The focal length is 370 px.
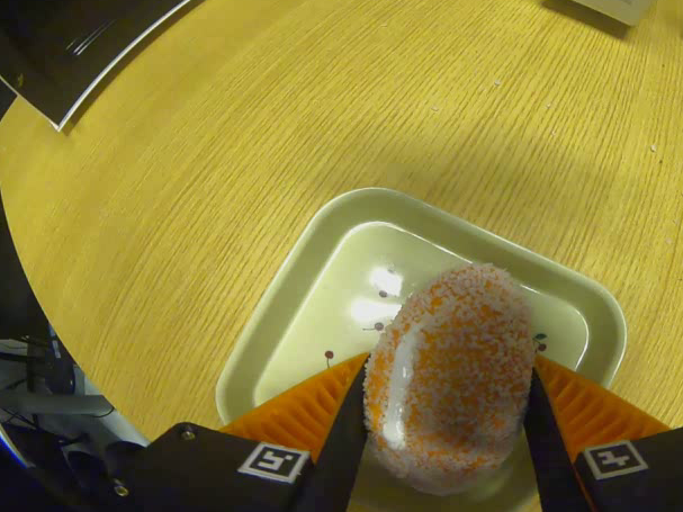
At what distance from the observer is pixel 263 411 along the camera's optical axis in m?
0.110

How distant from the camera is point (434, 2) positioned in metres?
0.197

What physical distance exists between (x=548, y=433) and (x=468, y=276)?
0.068 meters

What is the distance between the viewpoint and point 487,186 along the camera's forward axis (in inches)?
6.26

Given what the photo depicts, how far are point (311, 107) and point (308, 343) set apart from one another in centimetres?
14.4

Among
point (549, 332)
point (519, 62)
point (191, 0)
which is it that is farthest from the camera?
point (191, 0)

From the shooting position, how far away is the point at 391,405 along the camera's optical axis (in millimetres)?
109

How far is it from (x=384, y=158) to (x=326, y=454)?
15.0cm

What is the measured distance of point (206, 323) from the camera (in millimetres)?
178

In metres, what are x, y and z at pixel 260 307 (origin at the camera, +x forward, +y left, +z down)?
(0.158, 0.037, 0.026)

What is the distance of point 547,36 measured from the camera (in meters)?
0.170

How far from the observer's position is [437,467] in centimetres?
9.7

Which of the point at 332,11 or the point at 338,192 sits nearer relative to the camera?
the point at 338,192

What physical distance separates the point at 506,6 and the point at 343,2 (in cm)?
12.7

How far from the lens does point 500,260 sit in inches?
5.66

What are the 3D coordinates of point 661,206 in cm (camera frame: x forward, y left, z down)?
(13.0, -16.3, -2.5)

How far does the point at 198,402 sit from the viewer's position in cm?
17.0

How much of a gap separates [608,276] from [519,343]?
7.2 cm

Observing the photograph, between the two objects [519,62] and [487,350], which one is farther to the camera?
[519,62]

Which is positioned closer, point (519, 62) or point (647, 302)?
point (647, 302)

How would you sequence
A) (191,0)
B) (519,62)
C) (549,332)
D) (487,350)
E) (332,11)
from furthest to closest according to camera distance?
(191,0), (332,11), (519,62), (549,332), (487,350)

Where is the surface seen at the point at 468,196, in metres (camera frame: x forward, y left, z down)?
(0.160, -0.060, -0.032)

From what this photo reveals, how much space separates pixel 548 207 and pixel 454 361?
3.95 inches
